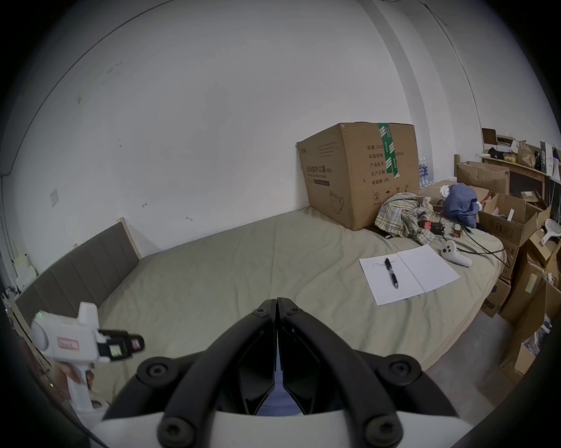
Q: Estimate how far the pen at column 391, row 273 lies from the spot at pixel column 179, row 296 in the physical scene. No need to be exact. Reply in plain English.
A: It's about 76 centimeters.
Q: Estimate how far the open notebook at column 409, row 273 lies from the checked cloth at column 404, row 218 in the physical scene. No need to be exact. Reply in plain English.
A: It's about 28 centimeters.
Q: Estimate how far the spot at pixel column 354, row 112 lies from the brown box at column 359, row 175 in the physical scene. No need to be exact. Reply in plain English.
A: It's about 89 centimeters.
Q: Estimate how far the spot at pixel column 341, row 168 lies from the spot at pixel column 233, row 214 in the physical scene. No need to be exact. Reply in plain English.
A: It's about 83 centimeters.
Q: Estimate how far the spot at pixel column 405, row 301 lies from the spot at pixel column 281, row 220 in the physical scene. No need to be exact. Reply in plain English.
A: It's about 89 centimeters.
